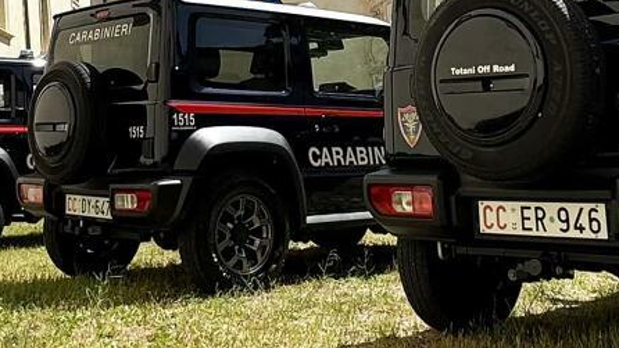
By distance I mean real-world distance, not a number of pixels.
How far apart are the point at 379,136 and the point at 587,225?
4.01m

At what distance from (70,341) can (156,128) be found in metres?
1.61

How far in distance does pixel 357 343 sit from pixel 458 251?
90 cm

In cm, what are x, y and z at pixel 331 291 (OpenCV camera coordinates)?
(16, 79, 565)

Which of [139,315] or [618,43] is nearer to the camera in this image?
[618,43]

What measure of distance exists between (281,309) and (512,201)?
227cm

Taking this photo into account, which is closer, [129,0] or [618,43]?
[618,43]

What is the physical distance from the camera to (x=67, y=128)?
230 inches

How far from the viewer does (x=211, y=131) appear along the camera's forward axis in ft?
18.9

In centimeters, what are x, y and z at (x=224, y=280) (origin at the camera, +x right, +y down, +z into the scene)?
(-56, 72, 583)

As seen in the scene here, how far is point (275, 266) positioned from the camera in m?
6.10

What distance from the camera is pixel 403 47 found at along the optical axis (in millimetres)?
3886

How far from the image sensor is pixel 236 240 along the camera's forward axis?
6.03 m

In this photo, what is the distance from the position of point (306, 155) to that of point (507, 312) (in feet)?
8.11

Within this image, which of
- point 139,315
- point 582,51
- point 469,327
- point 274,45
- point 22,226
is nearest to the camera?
point 582,51

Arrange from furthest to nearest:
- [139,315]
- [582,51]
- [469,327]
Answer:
[139,315], [469,327], [582,51]

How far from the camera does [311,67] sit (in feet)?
21.2

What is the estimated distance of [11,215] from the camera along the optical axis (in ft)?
30.7

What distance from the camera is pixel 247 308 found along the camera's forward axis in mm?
5238

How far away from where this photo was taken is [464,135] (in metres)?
3.11

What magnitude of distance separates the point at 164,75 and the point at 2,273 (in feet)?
8.61

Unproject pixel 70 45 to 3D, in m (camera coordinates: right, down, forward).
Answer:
(-1.79, -1.00, 6.57)

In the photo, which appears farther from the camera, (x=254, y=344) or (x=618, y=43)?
(x=254, y=344)
